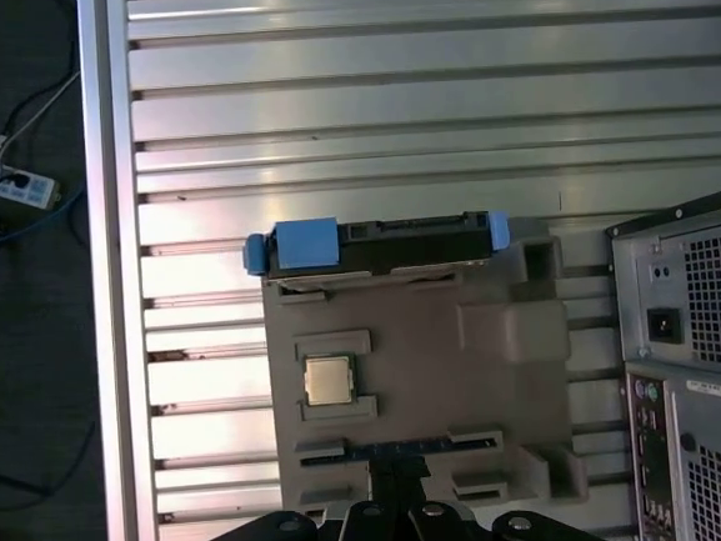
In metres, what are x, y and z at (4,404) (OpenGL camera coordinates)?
(-0.853, -0.320, -1.165)

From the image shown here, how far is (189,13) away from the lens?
1.271ft

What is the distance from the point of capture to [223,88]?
1.264ft

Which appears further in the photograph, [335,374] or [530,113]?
[530,113]

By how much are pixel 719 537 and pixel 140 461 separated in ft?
1.25

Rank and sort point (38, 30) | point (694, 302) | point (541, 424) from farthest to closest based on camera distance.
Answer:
point (38, 30) > point (541, 424) > point (694, 302)

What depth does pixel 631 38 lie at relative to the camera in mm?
392

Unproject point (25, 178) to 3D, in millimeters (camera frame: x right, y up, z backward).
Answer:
(-805, 222, -1191)

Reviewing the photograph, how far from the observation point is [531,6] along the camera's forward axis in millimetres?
392

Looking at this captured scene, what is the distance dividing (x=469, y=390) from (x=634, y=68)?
28.6 centimetres

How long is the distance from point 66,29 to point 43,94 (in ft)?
0.57

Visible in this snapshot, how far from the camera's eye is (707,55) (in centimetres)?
39.3

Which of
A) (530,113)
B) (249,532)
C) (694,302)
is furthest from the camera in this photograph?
(530,113)

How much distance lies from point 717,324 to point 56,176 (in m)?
1.36

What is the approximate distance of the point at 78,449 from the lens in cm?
116.3

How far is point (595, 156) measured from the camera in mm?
385

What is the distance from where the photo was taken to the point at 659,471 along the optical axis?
326 mm

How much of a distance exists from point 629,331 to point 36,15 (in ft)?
4.94

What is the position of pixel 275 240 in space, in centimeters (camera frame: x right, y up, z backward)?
(-3.7, 1.3, -21.8)

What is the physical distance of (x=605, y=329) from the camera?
37.4 cm

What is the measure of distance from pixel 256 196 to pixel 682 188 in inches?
13.00

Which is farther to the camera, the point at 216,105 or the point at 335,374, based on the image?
the point at 216,105
